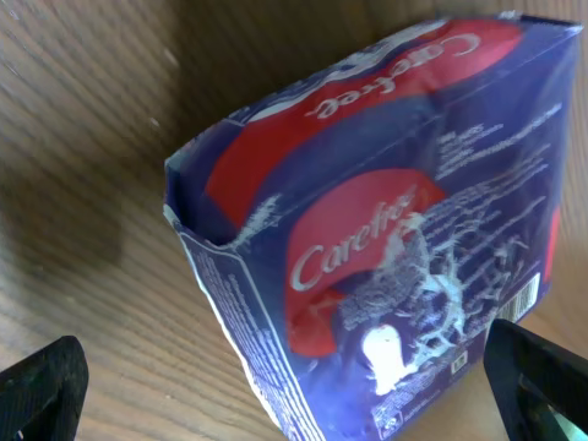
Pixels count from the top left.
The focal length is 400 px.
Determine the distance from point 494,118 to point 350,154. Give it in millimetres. They're about 42 millimetres apart.
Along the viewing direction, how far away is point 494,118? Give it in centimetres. Looks like 9.8 centimetres.
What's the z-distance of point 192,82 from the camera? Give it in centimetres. Depth: 11.2 centimetres.
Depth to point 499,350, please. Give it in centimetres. About 9.0 centimetres from the camera.
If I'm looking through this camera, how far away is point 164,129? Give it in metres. Depth: 0.112 metres.
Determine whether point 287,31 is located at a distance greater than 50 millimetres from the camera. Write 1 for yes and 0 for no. 1
